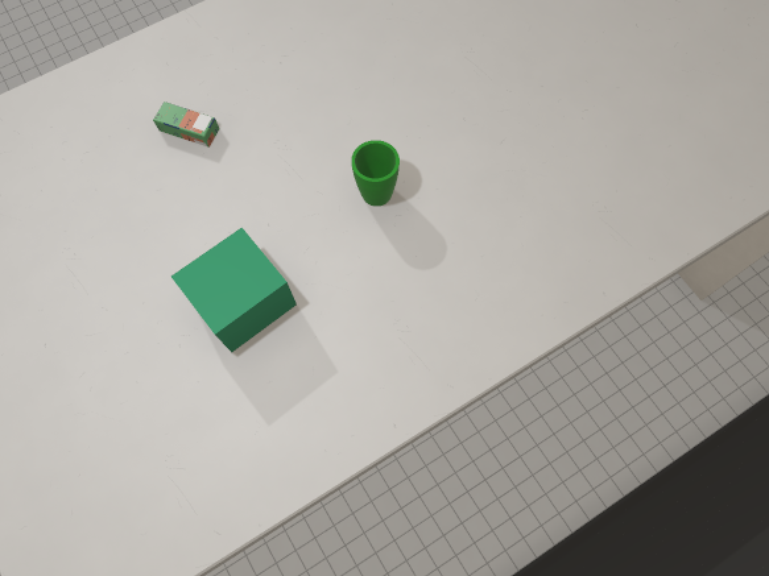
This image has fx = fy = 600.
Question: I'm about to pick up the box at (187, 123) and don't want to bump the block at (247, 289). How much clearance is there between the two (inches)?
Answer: 5.3 inches.

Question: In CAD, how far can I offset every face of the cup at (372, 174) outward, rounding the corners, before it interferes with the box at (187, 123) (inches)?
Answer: 6.5 inches.

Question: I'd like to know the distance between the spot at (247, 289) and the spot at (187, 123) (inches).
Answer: 8.7 inches.

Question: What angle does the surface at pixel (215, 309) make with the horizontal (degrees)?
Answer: 0°.

